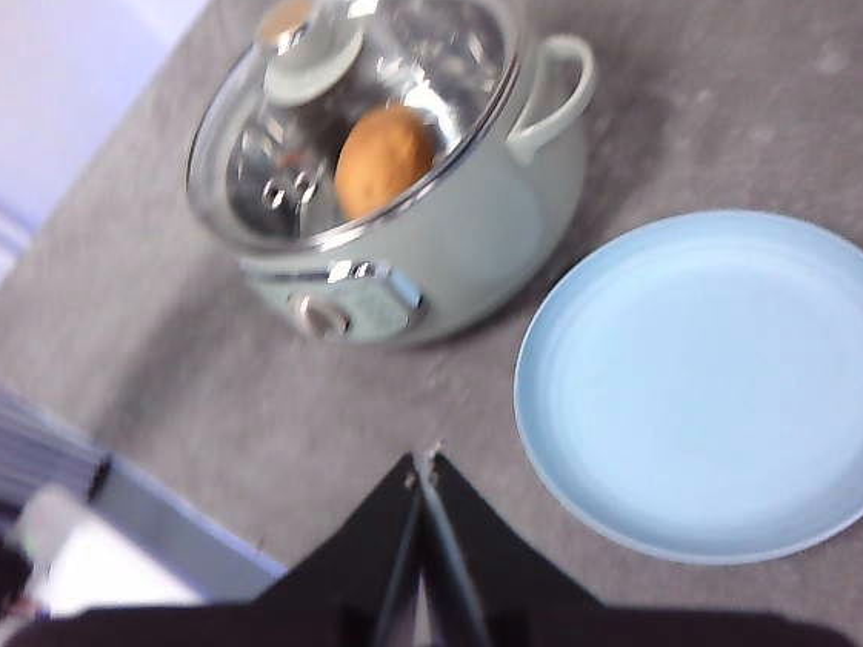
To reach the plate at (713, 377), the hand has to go right.
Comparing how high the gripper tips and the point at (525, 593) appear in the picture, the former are higher.
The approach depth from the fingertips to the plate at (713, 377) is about 22.9 centimetres.
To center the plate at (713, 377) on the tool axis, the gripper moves 15.8 centimetres to the right and 8.4 centimetres down.
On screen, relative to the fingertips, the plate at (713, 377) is higher.
